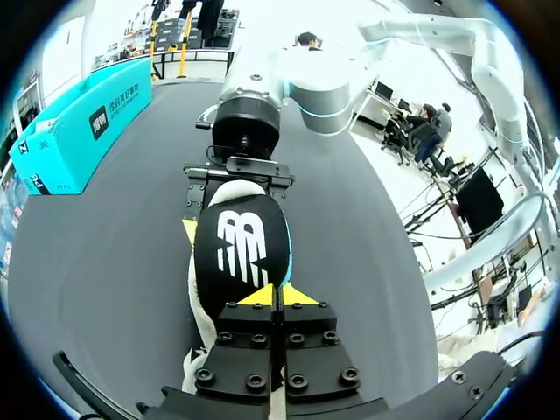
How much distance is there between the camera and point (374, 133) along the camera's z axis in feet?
9.874

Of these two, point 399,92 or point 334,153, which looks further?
point 399,92

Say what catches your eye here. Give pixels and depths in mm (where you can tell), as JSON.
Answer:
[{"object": "black insole", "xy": [241, 249], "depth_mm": 107}, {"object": "shoebox", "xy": [79, 131]}]

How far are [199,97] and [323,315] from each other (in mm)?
631

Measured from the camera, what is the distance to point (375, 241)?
31.0 centimetres

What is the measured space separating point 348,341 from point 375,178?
1.310 ft

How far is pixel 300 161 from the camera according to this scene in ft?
1.251

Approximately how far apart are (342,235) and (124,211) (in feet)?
1.164

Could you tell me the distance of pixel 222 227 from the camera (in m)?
0.109

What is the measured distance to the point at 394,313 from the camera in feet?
0.766

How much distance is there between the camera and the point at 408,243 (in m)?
0.339

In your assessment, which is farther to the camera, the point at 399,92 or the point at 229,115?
the point at 399,92

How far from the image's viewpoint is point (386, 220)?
35.7cm

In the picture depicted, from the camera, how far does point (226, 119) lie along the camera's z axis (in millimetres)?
144

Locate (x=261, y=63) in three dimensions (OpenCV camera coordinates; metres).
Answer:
(-0.026, -0.224, 0.206)

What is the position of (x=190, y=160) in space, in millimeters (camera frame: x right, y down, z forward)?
(-161, -98, 300)

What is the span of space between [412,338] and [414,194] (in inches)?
103.26
